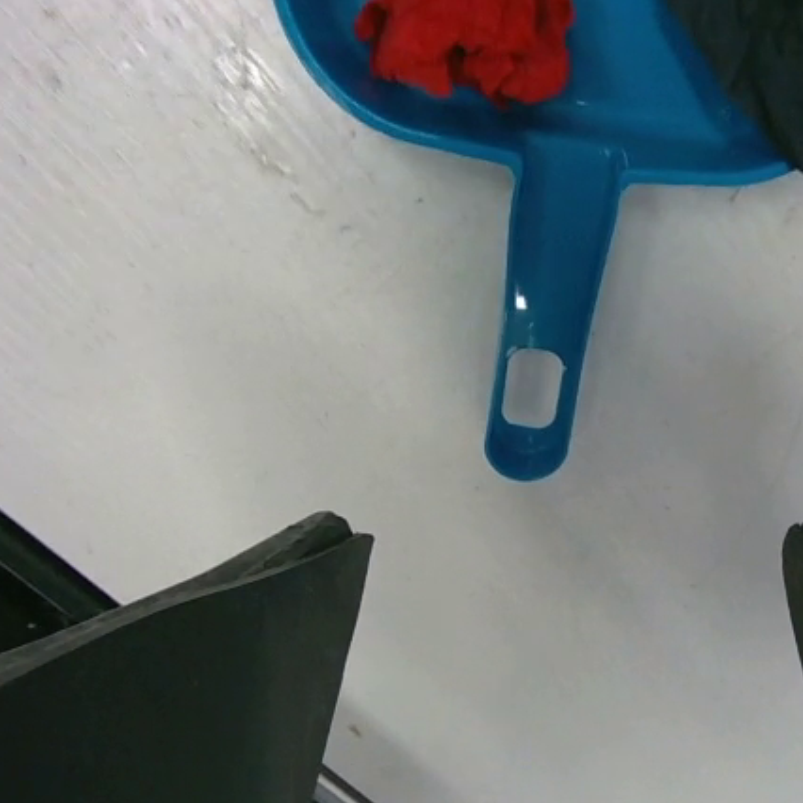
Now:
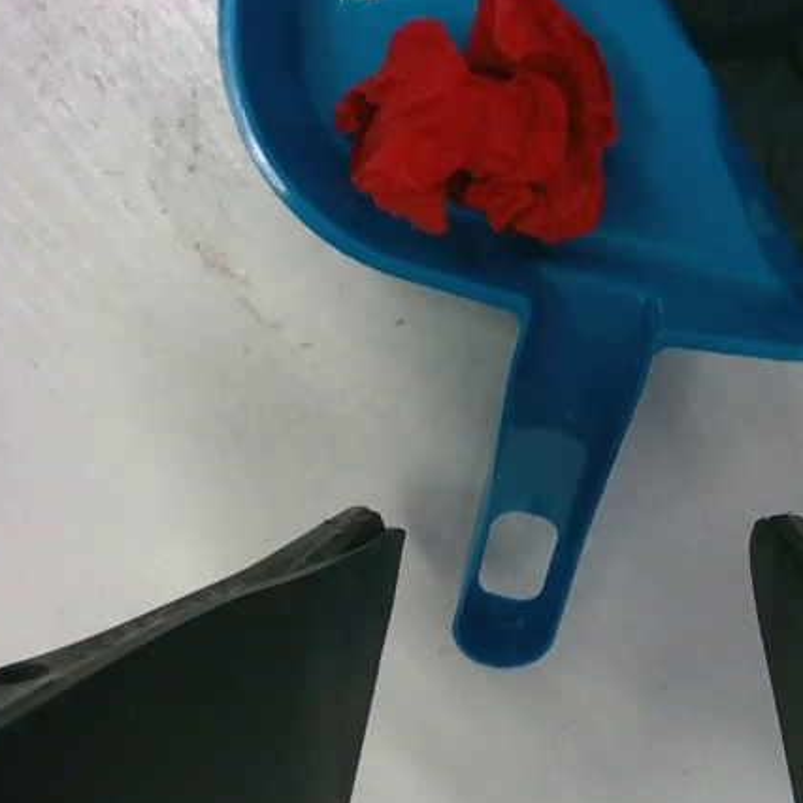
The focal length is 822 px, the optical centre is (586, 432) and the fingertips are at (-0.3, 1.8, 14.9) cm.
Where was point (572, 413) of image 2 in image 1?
[561, 266]
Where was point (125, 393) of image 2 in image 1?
[204, 282]
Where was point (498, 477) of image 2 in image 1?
[508, 321]
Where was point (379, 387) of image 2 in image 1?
[406, 259]
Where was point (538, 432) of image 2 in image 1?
[536, 283]
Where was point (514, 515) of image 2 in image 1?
[525, 352]
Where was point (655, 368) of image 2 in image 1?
[623, 209]
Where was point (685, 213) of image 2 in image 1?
[635, 81]
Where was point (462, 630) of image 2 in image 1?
[493, 454]
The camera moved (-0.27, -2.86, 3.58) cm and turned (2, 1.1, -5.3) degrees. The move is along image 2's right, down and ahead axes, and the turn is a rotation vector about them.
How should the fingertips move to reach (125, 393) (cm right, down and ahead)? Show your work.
In image 1: (204, 282)
Lens distortion: small
Without the rotation = (204, 282) rotated by (-2, -1.1, 5.3) degrees = (201, 275)
Parallax in y = 275 - 393 = -118 px
Pixels from centre = 275 - 432 = -157 px
Depth = (focal length * move down - pixels from centre * move ahead) / parallax = (822 * (-2.86) - (-157) * 3.58) / (-118) = (-2350.92 - (-562.06)) / (-118) = -1788.86 / (-118) = 15.2 cm
Right of the camera = (x - centre x) * depth / focal length = (125 - 586) * 15.2 / 822 = -8.5 cm
Down from the camera = (y - centre y) * depth / focal length = (393 - 432) * 15.2 / 822 = -0.7 cm
Offset = (right, down, depth) - fingertips = (-8.5, -0.7, 15.2) - (-0.3, 1.8, 14.9) = (-8.2, -2.5, 0.3) cm
Between the fingers? no
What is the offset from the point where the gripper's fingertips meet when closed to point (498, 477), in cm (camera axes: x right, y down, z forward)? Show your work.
In image 1: (508, 321)
Lens distortion: small
Without the rotation = (508, 321) rotated by (-2, -1.1, 5.3) degrees = (502, 342)
Parallax in y = 342 - 477 = -135 px
Pixels from centre = 342 - 432 = -90 px
Depth = (focal length * move down - pixels from centre * move ahead) / parallax = (822 * (-2.86) - (-90) * 3.58) / (-135) = (-2350.92 - (-322.2)) / (-135) = -2028.72 / (-135) = 15.0 cm
Right of the camera = (x - centre x) * depth / focal length = (498 - 586) * 15.0 / 822 = -1.6 cm
Down from the camera = (y - centre y) * depth / focal length = (477 - 432) * 15.0 / 822 = 0.8 cm
Offset = (right, down, depth) - fingertips = (-1.6, 0.8, 15.0) - (-0.3, 1.8, 14.9) = (-1.3, -1.0, 0.1) cm
Between the fingers? maybe
